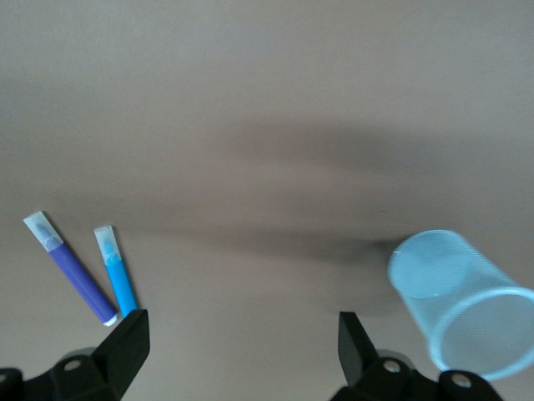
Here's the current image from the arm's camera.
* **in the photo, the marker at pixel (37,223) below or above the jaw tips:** above
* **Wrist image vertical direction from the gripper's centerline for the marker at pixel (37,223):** up
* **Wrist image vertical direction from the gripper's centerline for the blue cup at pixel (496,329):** down
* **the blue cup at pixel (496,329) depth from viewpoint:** 0.276 meters
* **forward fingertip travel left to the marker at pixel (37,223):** 0.133 meters
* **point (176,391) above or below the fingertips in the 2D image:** below
